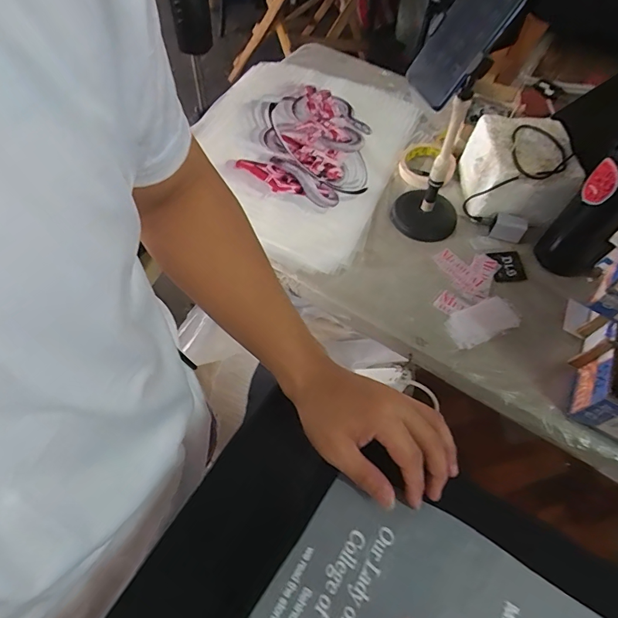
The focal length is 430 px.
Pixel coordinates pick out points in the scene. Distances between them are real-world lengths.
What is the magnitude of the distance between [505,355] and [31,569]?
563mm

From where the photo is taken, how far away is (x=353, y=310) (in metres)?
0.623

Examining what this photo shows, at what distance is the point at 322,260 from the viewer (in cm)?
67.1

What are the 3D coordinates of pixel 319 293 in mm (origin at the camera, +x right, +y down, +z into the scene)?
(16, -23, 631)

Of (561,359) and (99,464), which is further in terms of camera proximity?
(561,359)

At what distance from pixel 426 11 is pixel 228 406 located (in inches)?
95.29

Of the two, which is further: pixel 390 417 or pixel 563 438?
pixel 563 438

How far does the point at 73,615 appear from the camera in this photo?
358 millimetres

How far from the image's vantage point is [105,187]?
191 millimetres

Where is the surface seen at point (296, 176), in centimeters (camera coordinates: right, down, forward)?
(-2.2, -23.3, 75.6)

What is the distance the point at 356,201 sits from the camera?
74.4 cm

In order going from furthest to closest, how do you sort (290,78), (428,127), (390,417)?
1. (290,78)
2. (428,127)
3. (390,417)

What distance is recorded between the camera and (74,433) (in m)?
0.231

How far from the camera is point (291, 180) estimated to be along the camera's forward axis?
74.8 cm

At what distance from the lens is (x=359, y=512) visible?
35.3 centimetres

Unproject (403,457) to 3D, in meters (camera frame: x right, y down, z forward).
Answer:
(0.075, 0.117, 0.340)

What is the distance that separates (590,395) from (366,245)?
0.366m

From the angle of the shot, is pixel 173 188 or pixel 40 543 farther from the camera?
pixel 173 188

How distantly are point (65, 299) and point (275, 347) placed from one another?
200 millimetres

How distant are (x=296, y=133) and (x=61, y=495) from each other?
0.749m

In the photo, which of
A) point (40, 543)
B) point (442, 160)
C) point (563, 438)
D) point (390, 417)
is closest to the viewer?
point (40, 543)

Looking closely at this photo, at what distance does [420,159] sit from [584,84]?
489 mm

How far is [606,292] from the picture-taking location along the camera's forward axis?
509mm
